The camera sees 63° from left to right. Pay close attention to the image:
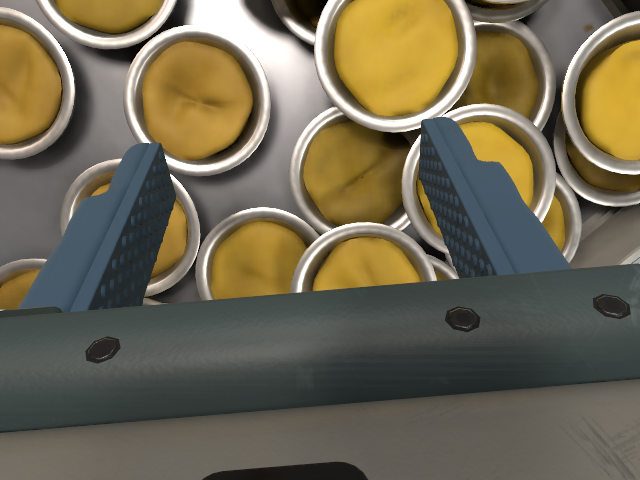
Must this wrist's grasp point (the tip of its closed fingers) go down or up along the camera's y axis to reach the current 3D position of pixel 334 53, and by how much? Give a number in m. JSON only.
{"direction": "up", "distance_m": 0.049}

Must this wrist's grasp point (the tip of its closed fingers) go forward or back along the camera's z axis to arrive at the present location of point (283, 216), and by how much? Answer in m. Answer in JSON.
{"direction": "forward", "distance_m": 0.074}

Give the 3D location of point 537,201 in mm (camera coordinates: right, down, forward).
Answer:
(91, -16, 218)

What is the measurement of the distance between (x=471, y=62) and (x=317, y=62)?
61mm

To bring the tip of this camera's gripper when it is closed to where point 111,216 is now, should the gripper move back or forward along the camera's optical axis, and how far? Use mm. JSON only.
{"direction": "back", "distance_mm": 39}

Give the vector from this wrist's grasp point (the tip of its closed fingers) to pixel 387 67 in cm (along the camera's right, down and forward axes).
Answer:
(3.5, -4.4, 4.5)

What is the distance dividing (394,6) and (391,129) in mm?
47

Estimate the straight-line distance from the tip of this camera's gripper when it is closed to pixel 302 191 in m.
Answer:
0.073

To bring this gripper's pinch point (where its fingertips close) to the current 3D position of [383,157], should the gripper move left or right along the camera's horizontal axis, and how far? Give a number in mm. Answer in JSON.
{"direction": "right", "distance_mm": 37}

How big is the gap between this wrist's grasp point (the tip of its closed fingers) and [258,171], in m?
0.088

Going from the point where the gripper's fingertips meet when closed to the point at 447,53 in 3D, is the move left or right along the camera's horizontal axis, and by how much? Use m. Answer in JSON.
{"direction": "right", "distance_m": 0.059}

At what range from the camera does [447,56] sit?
207 millimetres

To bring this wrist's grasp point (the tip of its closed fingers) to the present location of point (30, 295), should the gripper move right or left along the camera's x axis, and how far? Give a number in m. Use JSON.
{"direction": "left", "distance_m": 0.049}

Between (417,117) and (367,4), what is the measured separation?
0.157 feet

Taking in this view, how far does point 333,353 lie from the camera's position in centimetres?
6.9

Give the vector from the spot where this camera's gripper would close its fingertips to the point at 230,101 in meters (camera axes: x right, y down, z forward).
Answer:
(-0.031, -0.036, 0.066)

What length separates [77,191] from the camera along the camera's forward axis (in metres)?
0.233

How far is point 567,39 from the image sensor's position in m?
0.236

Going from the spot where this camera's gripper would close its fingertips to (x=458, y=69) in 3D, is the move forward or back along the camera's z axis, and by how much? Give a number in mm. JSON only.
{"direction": "forward", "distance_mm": 46}

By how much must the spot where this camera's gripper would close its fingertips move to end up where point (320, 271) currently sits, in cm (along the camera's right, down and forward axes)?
(0.8, 3.9, 6.2)
